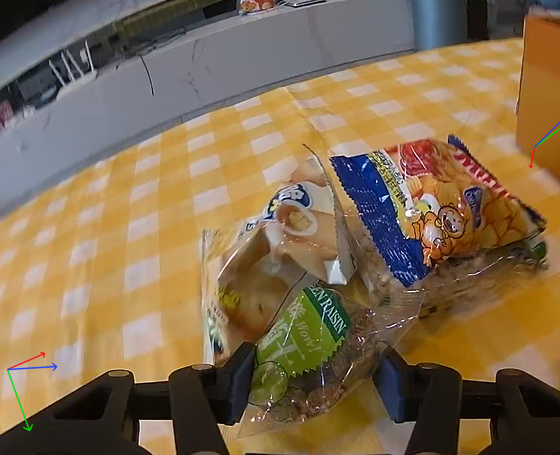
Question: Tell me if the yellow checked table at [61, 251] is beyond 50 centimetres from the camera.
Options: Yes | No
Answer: No

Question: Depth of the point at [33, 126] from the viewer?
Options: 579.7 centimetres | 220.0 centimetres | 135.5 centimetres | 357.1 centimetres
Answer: 135.5 centimetres

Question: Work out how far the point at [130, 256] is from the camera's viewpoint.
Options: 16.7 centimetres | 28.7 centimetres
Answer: 28.7 centimetres

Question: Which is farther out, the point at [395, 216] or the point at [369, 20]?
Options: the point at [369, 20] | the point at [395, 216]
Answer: the point at [369, 20]

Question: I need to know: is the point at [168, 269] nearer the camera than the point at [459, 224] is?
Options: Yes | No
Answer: No

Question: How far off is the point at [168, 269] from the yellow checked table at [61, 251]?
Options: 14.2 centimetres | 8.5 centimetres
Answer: 14.2 centimetres

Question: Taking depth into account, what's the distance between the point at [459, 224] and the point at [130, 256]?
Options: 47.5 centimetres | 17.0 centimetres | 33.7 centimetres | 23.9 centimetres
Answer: 23.9 centimetres

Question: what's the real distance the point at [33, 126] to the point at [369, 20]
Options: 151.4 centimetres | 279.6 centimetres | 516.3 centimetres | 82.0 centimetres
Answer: 151.4 centimetres

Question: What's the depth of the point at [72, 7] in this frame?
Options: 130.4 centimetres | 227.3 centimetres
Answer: 130.4 centimetres

